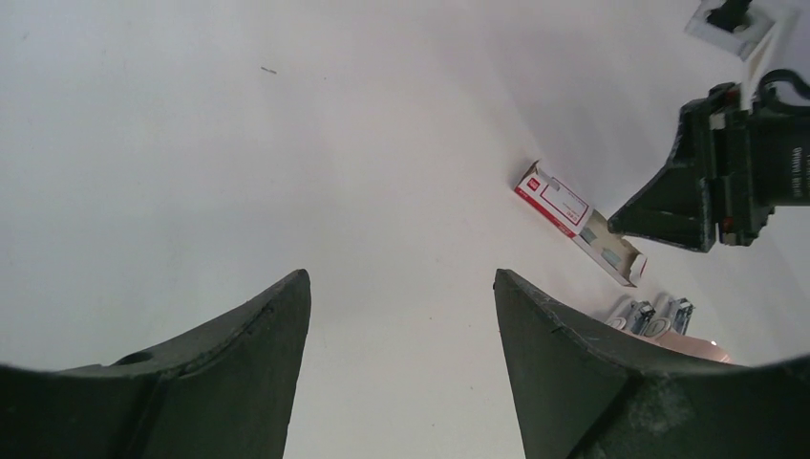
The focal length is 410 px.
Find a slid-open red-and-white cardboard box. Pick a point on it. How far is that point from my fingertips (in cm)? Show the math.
Where the fingertips would meet: at (402, 281), depth ≈ 14.9 cm
Slid-open red-and-white cardboard box: at (569, 212), depth ≈ 36.5 cm
Ahead = object depth - fingertip depth = 36.5 - 14.9 = 21.6 cm
Right of the fingertips ≈ 14.5 cm
Down from the fingertips ≈ -3.5 cm
Total distance = √(ahead² + right² + down²) = √(21.6² + 14.5² + (-3.5)²) = 26.2 cm
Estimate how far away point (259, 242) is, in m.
0.281
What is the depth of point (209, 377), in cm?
7.1
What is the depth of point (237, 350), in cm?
8.3
